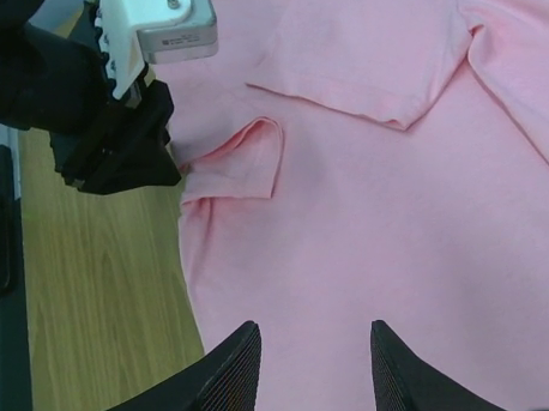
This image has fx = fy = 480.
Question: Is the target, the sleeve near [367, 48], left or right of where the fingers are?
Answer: Right, no doubt.

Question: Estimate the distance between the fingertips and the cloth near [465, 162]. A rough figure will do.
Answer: 0.20 meters, roughly.

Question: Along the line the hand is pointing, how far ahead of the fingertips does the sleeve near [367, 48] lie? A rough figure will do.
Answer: Roughly 0.28 meters ahead of the tips.

